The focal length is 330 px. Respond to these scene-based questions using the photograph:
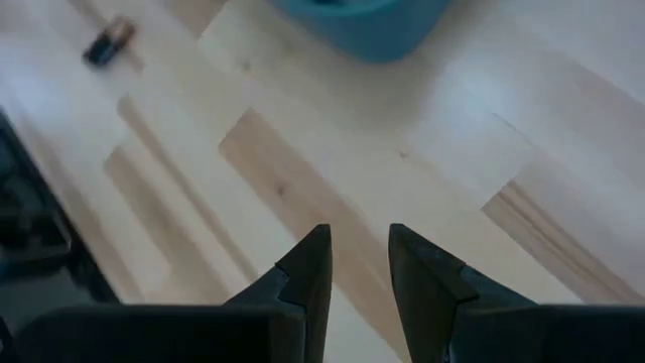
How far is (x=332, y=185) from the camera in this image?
203mm

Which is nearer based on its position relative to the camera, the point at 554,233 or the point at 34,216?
the point at 554,233

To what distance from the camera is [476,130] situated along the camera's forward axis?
0.585 feet

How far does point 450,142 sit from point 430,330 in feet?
0.435

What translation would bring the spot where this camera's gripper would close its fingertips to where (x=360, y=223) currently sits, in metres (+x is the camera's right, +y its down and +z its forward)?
(0.010, 0.004, 0.086)

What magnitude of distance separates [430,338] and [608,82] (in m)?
0.169

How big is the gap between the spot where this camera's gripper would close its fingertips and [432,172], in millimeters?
93

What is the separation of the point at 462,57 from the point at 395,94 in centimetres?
4.1

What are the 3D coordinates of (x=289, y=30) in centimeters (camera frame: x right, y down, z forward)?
(-2.5, -10.5, 22.2)

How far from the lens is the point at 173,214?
0.792 ft

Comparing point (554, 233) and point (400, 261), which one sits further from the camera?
point (554, 233)

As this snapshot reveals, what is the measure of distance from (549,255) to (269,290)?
158mm

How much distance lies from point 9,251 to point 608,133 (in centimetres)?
36.6

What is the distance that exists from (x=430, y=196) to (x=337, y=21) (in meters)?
0.103

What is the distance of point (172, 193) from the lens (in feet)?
0.798

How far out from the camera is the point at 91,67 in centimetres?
28.4

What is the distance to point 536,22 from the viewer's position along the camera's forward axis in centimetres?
17.3

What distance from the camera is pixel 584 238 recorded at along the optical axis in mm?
158

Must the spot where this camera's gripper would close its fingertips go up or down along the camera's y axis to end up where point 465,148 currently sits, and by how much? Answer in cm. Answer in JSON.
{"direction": "up", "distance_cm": 3.8}

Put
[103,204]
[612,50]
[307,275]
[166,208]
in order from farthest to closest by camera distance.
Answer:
[103,204] → [166,208] → [612,50] → [307,275]

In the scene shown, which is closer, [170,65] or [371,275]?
[371,275]

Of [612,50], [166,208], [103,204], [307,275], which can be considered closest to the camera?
[307,275]

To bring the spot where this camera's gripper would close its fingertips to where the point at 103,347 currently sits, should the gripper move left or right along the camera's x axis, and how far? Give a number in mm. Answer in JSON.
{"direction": "left", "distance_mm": 36}

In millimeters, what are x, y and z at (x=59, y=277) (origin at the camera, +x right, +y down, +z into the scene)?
(-220, 77, 269)

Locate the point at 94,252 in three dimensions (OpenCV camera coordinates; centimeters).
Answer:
(-18.9, 5.5, 26.5)

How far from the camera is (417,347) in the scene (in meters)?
0.080

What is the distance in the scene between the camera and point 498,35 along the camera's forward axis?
0.178m
